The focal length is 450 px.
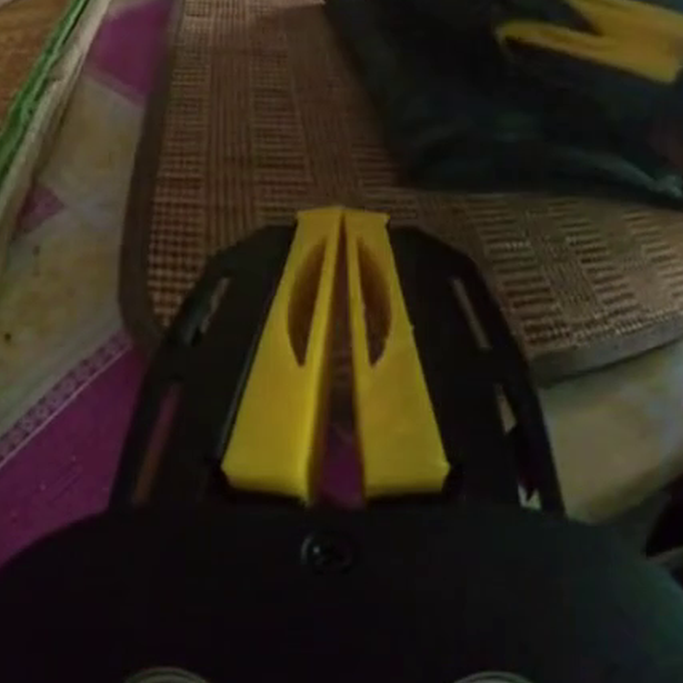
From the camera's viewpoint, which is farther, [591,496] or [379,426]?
[591,496]

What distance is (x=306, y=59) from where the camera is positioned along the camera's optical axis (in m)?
0.333

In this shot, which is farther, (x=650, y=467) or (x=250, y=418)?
(x=650, y=467)

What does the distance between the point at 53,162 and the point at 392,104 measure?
0.823 ft

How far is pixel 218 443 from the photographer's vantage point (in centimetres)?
7.3

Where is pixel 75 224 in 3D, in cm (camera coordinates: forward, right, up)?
(23.5, -15.9, 6.0)

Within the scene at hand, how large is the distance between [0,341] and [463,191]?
305 mm

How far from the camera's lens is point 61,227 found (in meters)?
0.232

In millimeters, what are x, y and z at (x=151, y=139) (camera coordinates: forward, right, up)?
(273, -134, 132)

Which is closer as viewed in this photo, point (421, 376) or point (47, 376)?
point (421, 376)

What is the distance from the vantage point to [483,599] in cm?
5.2

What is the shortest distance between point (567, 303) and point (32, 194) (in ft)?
1.165

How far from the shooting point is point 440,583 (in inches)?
2.10

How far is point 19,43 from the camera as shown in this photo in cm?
28.1

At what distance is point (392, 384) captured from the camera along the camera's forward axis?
80 mm

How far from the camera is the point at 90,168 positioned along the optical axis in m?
0.256

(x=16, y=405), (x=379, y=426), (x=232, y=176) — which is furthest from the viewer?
(x=232, y=176)

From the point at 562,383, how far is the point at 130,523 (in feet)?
0.842

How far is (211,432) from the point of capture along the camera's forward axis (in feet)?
0.243

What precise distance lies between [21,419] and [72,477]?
4.0cm

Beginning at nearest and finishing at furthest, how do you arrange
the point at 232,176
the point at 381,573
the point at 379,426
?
the point at 381,573 → the point at 379,426 → the point at 232,176

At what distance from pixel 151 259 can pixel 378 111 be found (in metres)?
0.205

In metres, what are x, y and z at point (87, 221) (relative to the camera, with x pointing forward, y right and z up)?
(0.238, -0.153, 0.063)
